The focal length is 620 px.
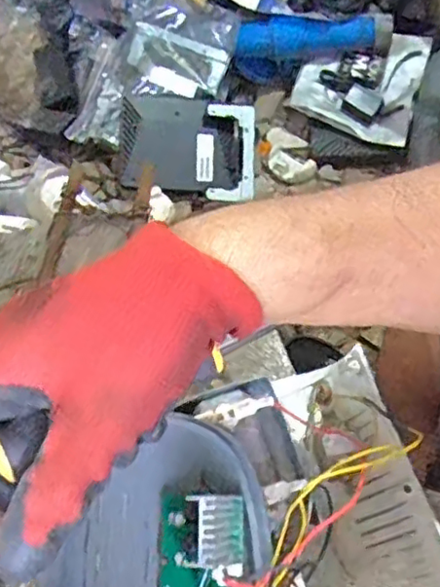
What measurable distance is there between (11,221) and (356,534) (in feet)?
2.320

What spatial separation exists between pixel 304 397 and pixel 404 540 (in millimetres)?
124

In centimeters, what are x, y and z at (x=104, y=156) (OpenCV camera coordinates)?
(-19.2, -22.9, 102.7)

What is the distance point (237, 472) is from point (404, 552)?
154 mm

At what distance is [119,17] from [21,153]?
0.946ft

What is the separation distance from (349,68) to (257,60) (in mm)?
154

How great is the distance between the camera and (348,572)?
0.429 meters

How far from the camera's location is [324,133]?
1.028 meters

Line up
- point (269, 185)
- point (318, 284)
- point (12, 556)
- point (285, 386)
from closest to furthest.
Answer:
point (12, 556) < point (318, 284) < point (285, 386) < point (269, 185)

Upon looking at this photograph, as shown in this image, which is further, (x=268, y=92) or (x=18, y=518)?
(x=268, y=92)

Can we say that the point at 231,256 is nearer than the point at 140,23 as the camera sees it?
Yes

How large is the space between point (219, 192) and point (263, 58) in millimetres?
255

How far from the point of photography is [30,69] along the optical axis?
1.156m

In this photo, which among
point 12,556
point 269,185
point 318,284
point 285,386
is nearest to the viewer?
point 12,556

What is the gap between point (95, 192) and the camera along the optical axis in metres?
1.037

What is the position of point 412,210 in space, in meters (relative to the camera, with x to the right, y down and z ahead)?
(0.084, -0.036, 0.268)

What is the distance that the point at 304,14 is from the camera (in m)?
1.030

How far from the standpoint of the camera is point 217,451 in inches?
14.11

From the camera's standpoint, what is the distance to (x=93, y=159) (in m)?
1.035

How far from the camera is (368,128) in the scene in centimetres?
99.2

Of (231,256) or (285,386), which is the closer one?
(231,256)

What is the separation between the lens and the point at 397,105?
39.54 inches

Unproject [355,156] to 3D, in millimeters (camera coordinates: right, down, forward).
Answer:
(224, -226, 1014)
